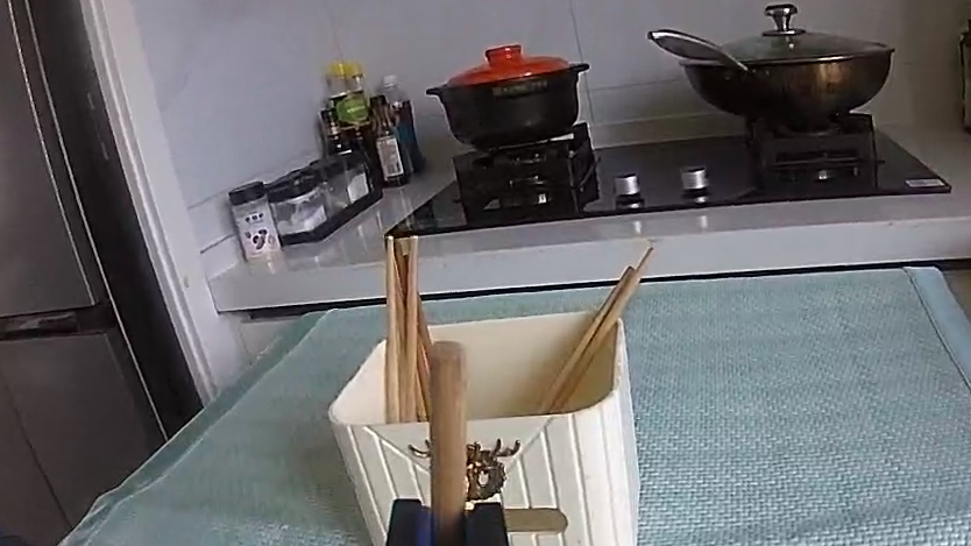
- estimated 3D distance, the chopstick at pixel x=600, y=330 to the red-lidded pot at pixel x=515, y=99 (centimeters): 64.4
